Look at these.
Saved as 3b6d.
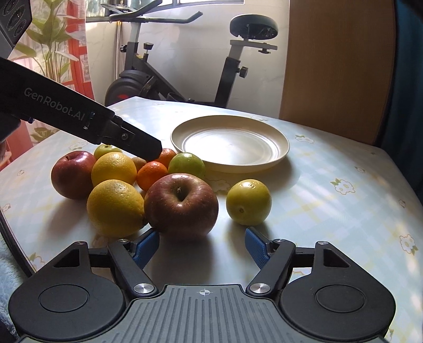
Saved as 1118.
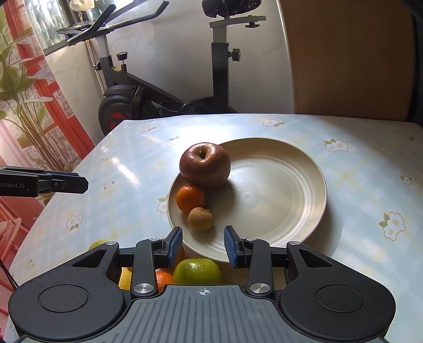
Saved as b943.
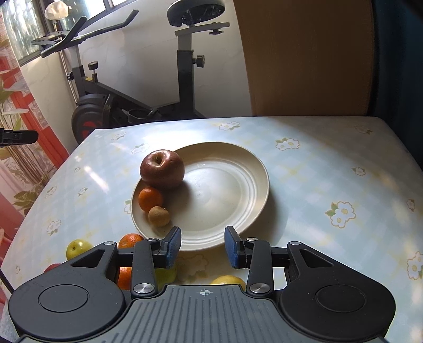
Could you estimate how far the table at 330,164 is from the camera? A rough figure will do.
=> Estimated at 27 cm.
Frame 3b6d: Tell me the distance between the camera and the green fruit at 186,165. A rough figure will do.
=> 22 cm.
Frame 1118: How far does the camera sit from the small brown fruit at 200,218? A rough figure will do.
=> About 21 cm from the camera.
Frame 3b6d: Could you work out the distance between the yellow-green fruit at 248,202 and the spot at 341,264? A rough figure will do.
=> I get 12 cm.
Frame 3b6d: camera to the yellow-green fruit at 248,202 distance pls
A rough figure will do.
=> 18 cm from the camera.
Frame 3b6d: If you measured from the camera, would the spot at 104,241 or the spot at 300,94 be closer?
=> It's the spot at 104,241.
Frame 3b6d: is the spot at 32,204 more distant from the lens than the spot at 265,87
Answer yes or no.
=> No
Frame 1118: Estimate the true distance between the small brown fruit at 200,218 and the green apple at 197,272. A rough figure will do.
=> About 7 cm.
